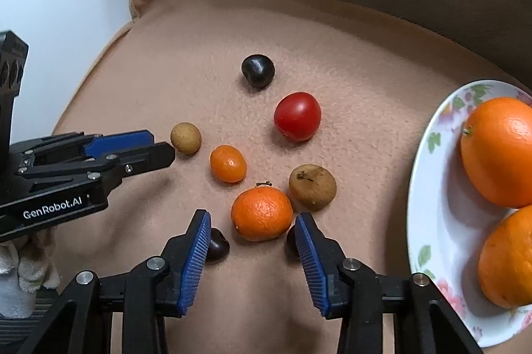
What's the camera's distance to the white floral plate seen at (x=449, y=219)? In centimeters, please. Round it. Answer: ~11 cm
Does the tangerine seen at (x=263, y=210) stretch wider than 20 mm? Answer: yes
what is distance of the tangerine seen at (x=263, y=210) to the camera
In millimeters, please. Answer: ~135 mm
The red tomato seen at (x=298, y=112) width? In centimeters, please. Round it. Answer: ~3 cm
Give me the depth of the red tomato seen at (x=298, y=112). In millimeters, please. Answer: ~153 mm
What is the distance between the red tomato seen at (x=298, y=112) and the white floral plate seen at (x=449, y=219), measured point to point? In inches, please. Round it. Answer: ~5 in
